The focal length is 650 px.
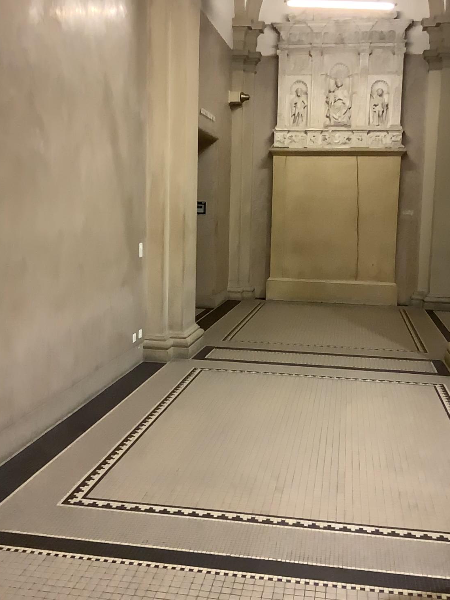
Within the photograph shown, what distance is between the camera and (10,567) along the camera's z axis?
2.98 m

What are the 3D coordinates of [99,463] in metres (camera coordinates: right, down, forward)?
(-0.77, 1.00, 4.10)

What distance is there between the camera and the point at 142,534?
10.8 feet

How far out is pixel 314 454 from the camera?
4.28 metres

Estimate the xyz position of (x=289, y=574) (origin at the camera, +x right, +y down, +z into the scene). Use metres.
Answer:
(0.28, 1.20, 2.92)

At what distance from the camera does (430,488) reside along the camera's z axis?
3.79m

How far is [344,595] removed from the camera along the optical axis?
109 inches

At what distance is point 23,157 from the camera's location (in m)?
4.14

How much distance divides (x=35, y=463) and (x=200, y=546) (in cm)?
138

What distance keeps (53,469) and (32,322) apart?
0.99 meters

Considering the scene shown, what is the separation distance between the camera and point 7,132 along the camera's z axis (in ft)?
12.9

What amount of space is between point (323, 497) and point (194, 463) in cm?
86

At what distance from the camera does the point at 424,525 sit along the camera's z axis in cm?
336

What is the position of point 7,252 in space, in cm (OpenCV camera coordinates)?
(-133, -29, 403)

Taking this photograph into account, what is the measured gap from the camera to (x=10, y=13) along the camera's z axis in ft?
12.8
